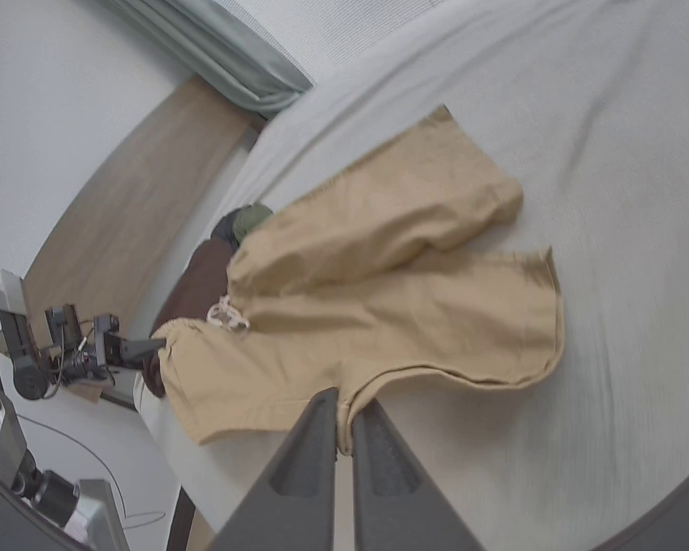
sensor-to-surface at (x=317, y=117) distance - 74.3 centimetres
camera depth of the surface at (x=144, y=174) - 85.2 centimetres
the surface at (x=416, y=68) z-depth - 47.2 centimetres
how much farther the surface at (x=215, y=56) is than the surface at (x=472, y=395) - 75.4 centimetres
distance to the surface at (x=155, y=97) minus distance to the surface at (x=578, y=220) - 73.9 centimetres
